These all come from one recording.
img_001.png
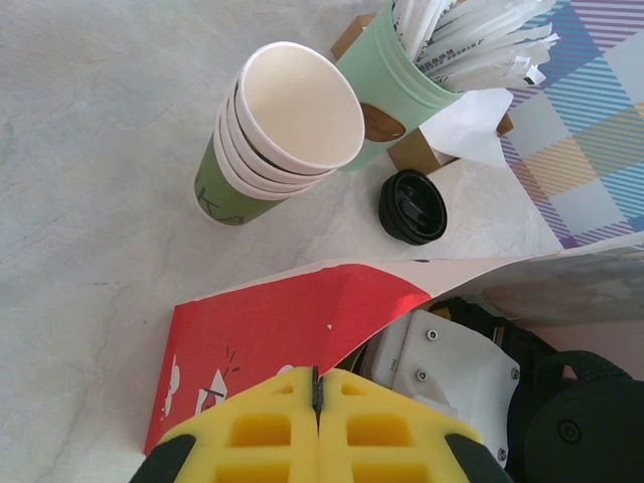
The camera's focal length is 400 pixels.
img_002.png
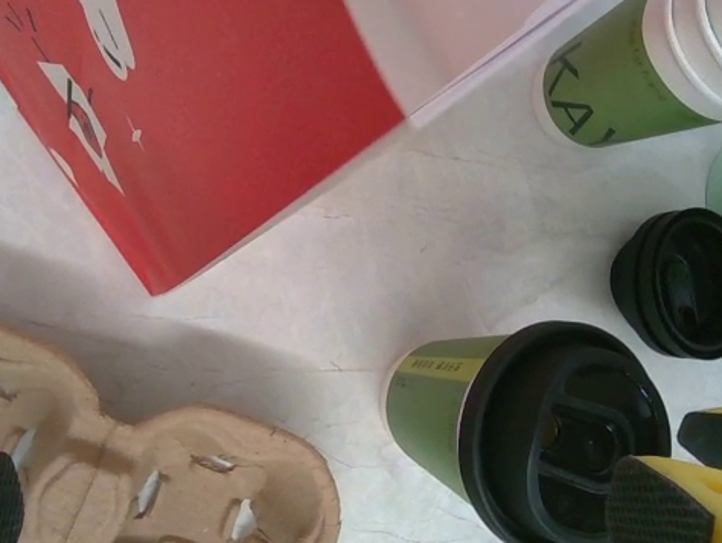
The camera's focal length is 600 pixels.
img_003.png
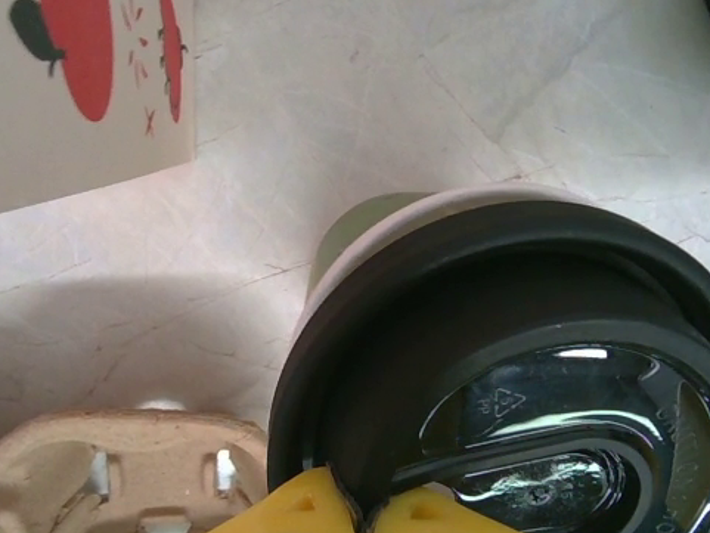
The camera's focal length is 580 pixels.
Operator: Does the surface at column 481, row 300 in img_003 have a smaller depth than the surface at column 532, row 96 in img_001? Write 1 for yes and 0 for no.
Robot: 1
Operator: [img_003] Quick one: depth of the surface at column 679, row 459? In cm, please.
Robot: 9.4
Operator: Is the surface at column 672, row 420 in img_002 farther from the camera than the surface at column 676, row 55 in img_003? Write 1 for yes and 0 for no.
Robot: 1
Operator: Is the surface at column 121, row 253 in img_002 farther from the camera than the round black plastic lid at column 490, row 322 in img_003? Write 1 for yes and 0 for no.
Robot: 1
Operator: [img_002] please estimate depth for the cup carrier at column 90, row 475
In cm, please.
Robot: 22.2
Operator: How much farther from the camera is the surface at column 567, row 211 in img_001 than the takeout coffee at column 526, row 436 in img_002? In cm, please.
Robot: 50.6
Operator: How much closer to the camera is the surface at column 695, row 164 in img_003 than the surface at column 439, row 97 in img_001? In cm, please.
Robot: 10.9
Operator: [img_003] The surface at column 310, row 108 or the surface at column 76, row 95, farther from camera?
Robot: surface at column 310, row 108
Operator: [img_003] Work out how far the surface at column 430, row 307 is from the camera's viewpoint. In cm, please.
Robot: 8.5
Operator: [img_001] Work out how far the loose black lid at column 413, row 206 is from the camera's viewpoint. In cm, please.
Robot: 47.4
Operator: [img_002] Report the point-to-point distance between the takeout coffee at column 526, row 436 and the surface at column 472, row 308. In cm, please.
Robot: 14.5
